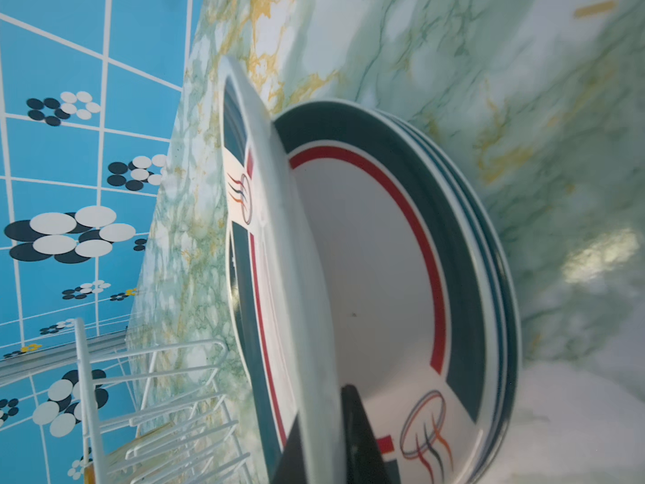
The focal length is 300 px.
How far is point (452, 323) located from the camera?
0.100 metres

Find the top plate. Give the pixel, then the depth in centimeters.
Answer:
(241, 295), 19.0 centimeters

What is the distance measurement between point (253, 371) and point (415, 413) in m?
0.117

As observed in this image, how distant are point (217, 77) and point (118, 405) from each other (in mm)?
899

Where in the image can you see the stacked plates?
(367, 272)

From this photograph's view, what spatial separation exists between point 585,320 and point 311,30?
18.7 centimetres

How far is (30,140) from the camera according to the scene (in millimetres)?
375

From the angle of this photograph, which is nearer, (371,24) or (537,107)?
(537,107)

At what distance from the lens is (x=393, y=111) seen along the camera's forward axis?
0.453 ft

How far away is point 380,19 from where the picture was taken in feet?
0.456

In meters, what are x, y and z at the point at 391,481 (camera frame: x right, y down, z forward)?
(0.014, 0.045, 0.062)

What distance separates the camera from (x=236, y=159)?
143 millimetres

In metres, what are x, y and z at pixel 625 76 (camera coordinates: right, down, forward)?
(0.085, -0.044, 0.081)

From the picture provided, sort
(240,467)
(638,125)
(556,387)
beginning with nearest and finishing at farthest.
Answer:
1. (638,125)
2. (556,387)
3. (240,467)

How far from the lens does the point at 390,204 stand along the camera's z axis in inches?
4.45

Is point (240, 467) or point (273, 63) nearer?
point (273, 63)

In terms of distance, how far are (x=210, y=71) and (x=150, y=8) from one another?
111 mm

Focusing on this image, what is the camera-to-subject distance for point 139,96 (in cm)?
38.3

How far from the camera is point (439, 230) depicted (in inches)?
3.86
